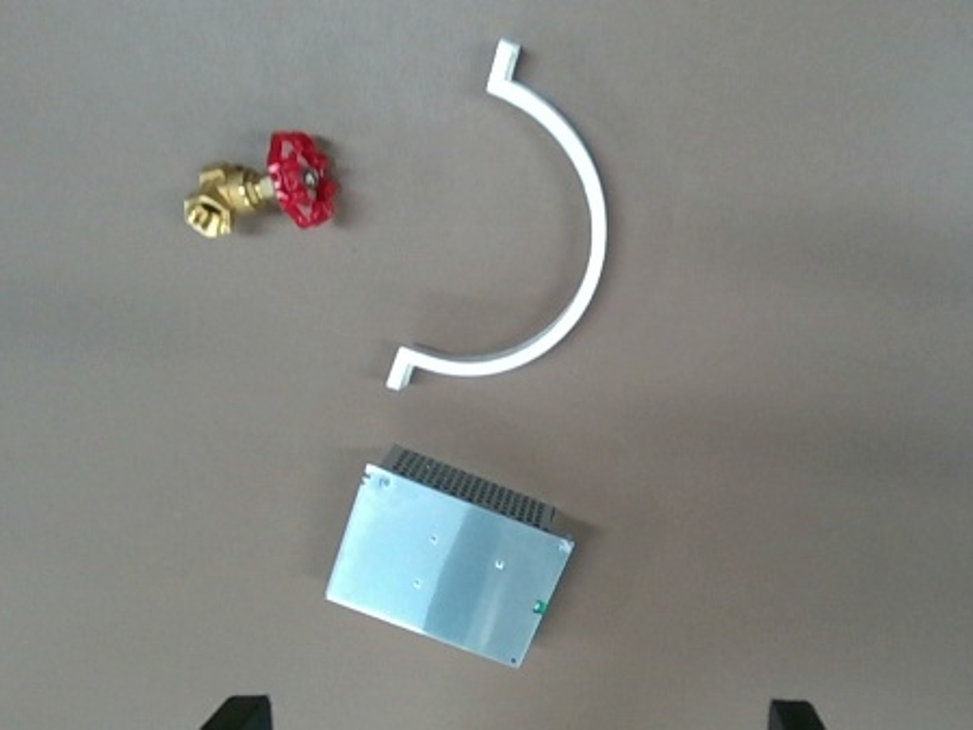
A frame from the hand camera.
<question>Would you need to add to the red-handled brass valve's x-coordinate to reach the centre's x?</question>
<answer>yes</answer>
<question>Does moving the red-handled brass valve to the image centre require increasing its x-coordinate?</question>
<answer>yes</answer>
